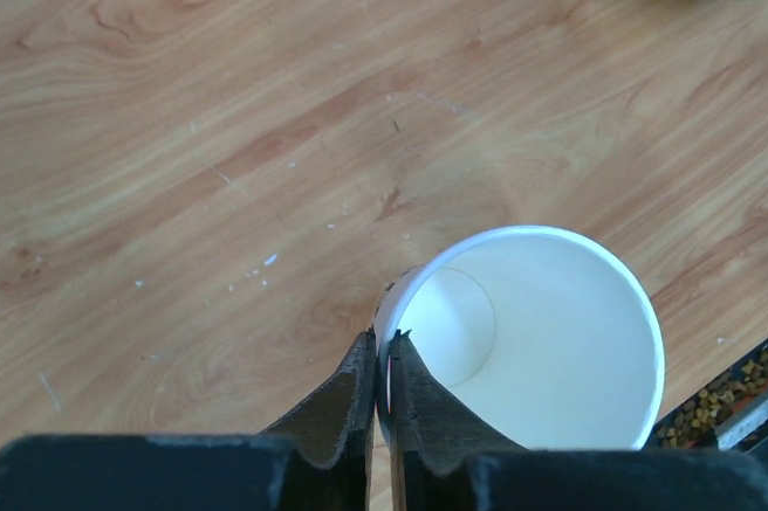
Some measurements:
Prompt: With a tolerance of 4 centimeters, is the gripper pointed at the small white paper cup? Answer yes or no.
Response: no

Prompt: how far forward along the tool axis is the small white paper cup relative to the finger tips
Tell me briefly.
Response: 3.2 centimeters from the fingertips.

